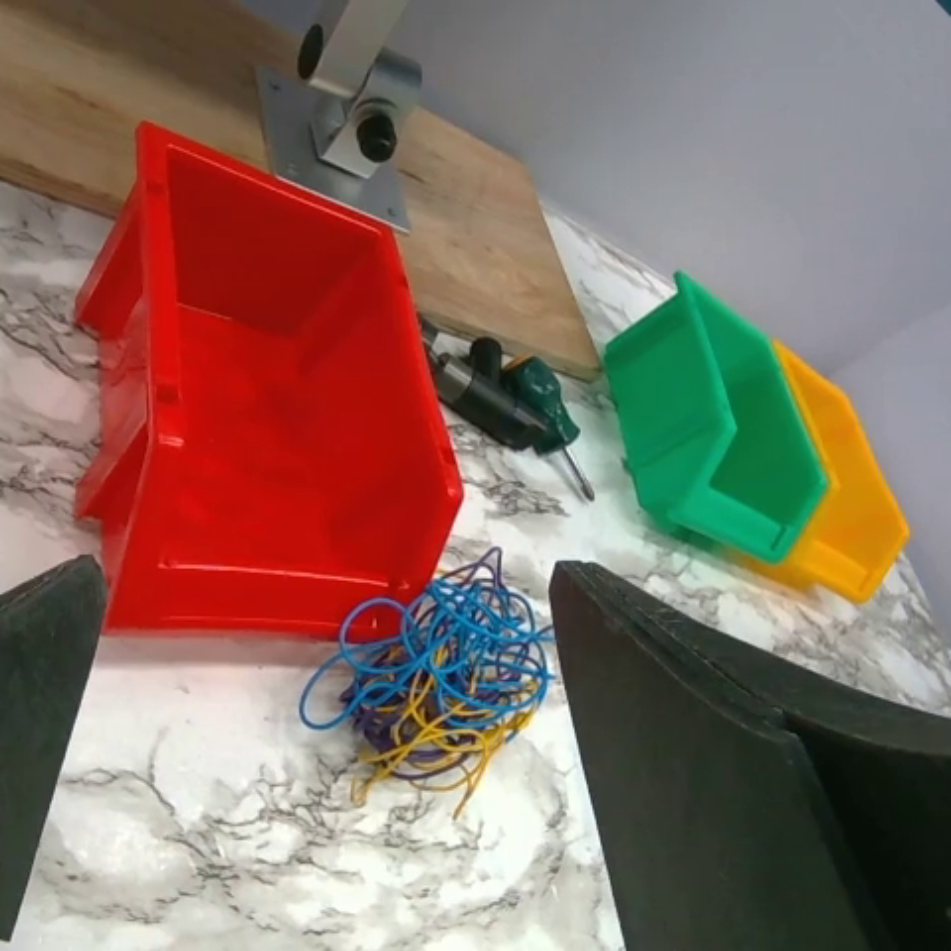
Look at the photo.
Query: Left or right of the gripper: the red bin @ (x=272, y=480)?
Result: Left, no doubt.
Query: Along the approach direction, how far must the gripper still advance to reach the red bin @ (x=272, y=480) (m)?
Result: 0.14 metres more.
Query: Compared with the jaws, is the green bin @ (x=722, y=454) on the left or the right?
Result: Right, judging by the image.
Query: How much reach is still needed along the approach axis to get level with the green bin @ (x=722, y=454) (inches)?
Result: 9 inches forward.
